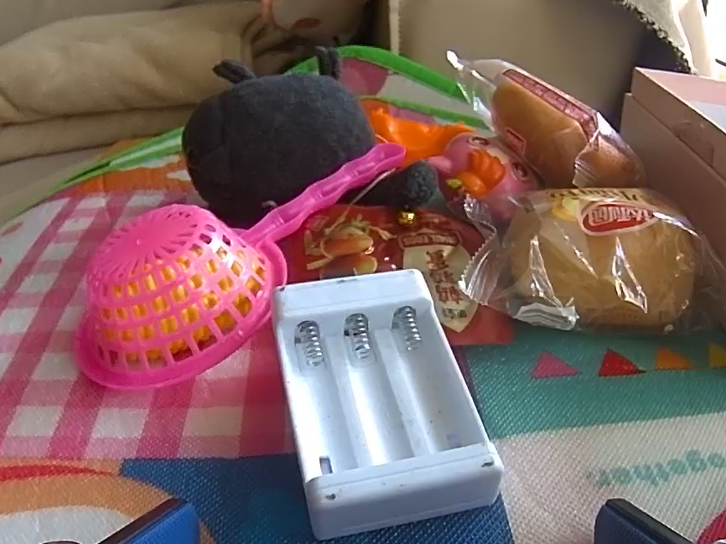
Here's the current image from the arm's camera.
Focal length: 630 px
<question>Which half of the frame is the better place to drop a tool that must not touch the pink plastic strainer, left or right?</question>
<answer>right</answer>
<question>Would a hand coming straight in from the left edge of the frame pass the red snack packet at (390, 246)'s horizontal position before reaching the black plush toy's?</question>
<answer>no</answer>
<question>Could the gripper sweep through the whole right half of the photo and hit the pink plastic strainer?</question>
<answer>no</answer>
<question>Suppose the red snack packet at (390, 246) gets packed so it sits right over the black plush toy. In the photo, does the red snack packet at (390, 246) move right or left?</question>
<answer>left</answer>
